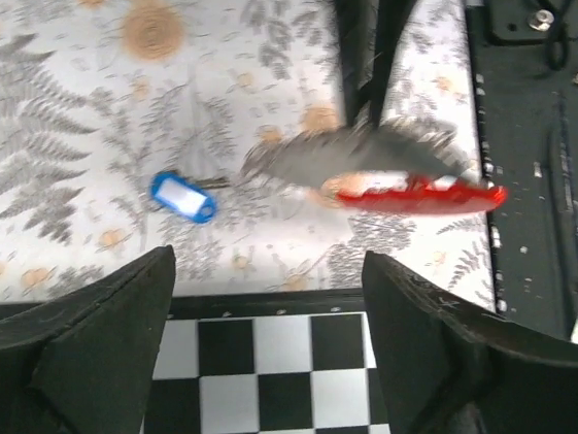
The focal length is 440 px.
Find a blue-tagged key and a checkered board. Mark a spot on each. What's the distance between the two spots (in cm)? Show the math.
Blue-tagged key: at (179, 193), depth: about 30.9 cm
Checkered board: at (264, 386), depth: about 28.2 cm
Gap across the image: about 13.7 cm
Depth gap = 30.9 - 28.2 = 2.7 cm
Distance = sqrt(gap across the image^2 + depth gap^2) = sqrt(13.7^2 + 2.7^2) = 14.0 cm
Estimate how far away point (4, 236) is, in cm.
30.7
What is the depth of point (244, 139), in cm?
32.0
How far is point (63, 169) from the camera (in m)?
0.313
